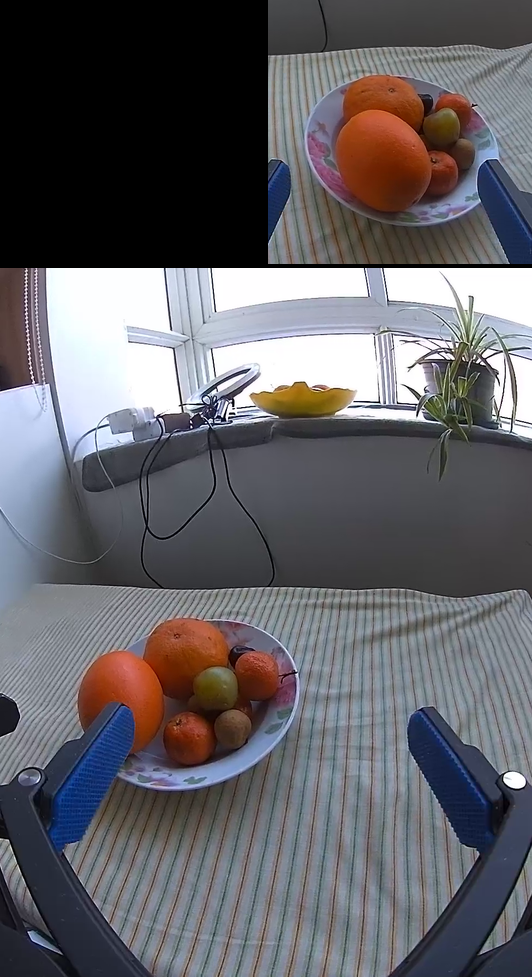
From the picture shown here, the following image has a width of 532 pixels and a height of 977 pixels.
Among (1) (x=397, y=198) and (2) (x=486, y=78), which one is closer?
(1) (x=397, y=198)

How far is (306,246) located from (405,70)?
261 millimetres

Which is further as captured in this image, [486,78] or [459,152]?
[486,78]

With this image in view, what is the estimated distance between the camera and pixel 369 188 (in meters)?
0.188

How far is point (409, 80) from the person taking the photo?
32.1 cm

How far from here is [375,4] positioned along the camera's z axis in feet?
1.811

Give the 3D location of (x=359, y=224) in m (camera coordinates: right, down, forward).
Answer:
(-0.031, 0.075, 0.225)

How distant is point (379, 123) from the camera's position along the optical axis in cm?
19.9

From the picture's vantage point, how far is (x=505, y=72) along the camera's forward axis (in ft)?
1.400

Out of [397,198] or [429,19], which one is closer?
[397,198]

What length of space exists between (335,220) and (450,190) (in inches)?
3.79

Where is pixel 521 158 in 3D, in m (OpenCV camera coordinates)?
(0.133, 0.033, 0.305)

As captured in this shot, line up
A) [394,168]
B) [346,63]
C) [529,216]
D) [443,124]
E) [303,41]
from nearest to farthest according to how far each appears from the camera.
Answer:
[529,216]
[394,168]
[443,124]
[346,63]
[303,41]

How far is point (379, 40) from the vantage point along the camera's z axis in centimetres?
62.0

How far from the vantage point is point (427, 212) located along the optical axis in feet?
0.723

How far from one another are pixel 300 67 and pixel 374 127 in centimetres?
20.6

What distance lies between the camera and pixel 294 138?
0.277 meters

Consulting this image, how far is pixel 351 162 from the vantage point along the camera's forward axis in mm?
191

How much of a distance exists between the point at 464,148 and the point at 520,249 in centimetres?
18.0

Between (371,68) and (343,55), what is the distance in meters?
0.045

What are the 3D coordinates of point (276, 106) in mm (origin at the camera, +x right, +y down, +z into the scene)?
(-134, -25, 299)

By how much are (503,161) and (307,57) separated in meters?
0.277

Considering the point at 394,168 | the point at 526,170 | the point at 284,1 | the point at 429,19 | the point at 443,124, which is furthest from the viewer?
the point at 429,19
